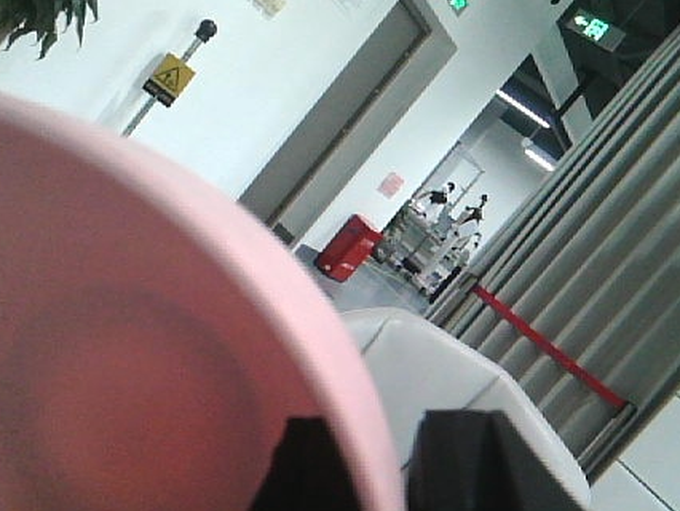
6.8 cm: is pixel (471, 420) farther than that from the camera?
Yes.
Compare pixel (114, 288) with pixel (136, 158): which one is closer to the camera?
Pixel (136, 158).
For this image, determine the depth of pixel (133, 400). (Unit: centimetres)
15.2 cm.
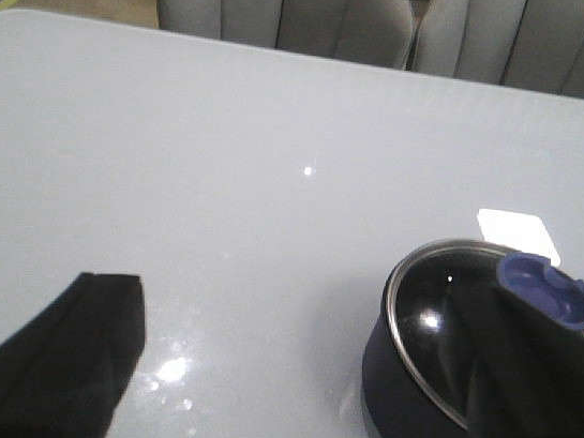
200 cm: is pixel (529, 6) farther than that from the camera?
No.
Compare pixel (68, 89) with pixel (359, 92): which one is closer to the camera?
Pixel (68, 89).
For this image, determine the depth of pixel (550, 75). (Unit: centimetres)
112.0 cm.
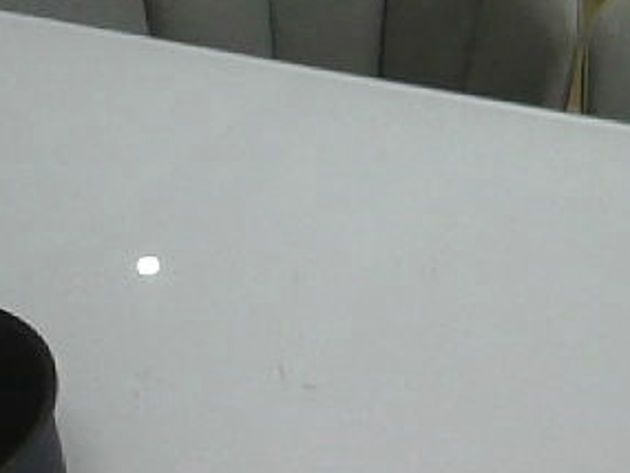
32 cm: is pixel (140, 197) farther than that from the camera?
Yes.
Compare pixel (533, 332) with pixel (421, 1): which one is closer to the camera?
Pixel (533, 332).
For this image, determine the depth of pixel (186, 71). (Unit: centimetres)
96.9 cm.
